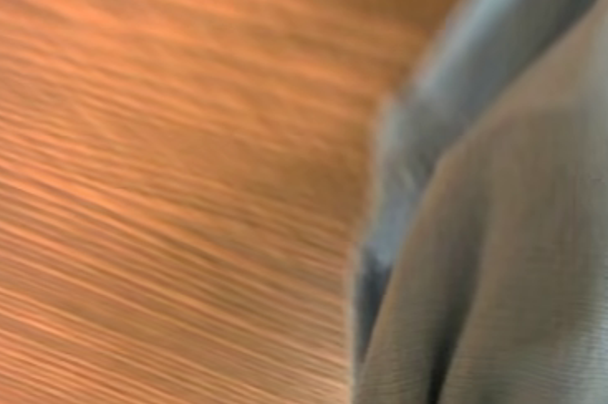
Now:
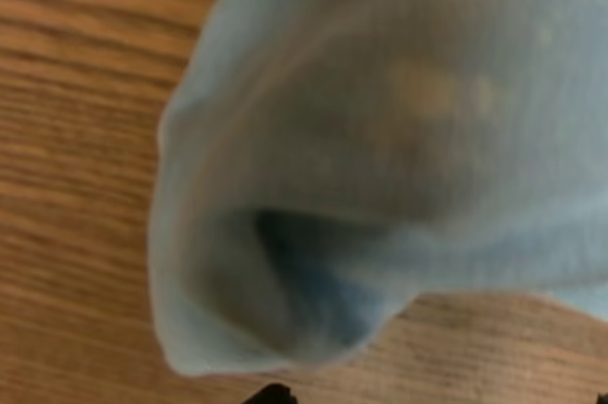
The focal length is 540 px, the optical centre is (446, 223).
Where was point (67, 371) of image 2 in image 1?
[210, 370]
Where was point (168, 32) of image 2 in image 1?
[340, 98]
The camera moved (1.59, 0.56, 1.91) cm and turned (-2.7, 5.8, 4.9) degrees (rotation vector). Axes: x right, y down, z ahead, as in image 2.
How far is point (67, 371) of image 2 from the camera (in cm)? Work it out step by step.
In image 1: (210, 370)
Lens distortion: small
With the camera's turn undone = (210, 370) rotated by (2.7, -5.8, -4.9) degrees = (158, 372)
Disparity in x = 158 − 67 = 91 px
Pixels from centre = 158 − 446 = -288 px
Depth = (focal length × move right − pixels from centre × move ahead) / disparity = (540 × 1.59 − (-288) × 1.91) / 91 = (858.6 − (-550.08)) / 91 = 1408.68 / 91 = 15.5 cm
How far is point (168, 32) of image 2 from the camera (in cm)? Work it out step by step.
In image 1: (340, 98)
Lens distortion: small
With the camera's turn undone = (340, 98) rotated by (2.7, -5.8, -4.9) degrees = (268, 79)
Disparity in x = 268 − 168 = 100 px
Pixels from centre = 268 − 446 = -178 px
Depth = (focal length × move right − pixels from centre × move ahead) / disparity = (540 × 1.59 − (-178) × 1.91) / 100 = (858.6 − (-339.98)) / 100 = 1198.58 / 100 = 12.0 cm
